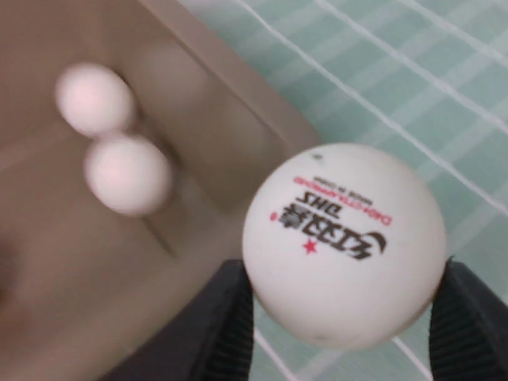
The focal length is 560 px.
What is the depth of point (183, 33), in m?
0.263
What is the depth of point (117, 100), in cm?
32.2
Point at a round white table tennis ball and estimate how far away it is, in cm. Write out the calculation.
Pixel: (344, 232)
Opposite edges: (299, 155), (390, 337)
Span in the image = √((390 - 299)² + (337 - 155)²) = 203 px
True span ≈ 3.7 cm
Distance from the camera = focal length × true span / span in the image = 560 × 3.7 / 203 = 10.2 cm
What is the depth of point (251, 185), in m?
0.269
